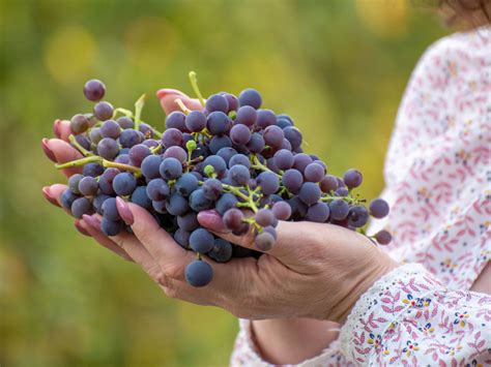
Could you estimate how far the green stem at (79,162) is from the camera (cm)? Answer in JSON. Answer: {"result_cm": 71.4}
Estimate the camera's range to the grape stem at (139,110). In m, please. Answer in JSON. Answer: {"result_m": 0.753}
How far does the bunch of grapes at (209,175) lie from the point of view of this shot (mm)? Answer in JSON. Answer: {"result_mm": 664}
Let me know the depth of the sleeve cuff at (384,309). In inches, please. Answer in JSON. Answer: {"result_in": 29.2}
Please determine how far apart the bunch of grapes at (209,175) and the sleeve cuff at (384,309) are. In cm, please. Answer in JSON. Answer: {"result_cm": 16.6}
